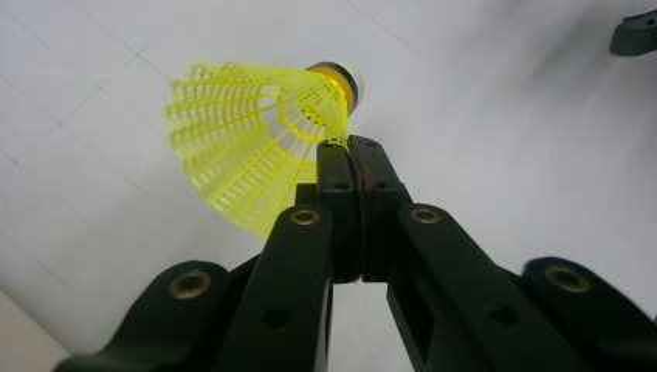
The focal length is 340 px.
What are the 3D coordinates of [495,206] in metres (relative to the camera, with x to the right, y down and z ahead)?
(0.102, 0.013, 0.206)

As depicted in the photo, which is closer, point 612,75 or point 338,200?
point 338,200

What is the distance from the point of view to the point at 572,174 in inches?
8.56

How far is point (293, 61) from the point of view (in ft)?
0.715

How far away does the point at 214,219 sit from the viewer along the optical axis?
189 mm

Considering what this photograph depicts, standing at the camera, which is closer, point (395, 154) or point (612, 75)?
point (395, 154)

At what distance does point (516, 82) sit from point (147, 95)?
0.241 meters

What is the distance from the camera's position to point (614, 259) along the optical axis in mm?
206

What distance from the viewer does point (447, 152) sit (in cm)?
21.2

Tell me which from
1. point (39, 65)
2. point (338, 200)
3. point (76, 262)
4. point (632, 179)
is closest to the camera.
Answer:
point (338, 200)

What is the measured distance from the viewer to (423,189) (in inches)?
8.06

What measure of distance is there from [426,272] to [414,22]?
219 mm

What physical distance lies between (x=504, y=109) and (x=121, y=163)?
0.241m

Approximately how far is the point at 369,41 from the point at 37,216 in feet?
0.728

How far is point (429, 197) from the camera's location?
0.669 feet

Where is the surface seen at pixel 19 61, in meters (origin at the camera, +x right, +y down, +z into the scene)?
(-0.185, -0.075, 0.200)

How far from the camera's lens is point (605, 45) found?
0.246 metres
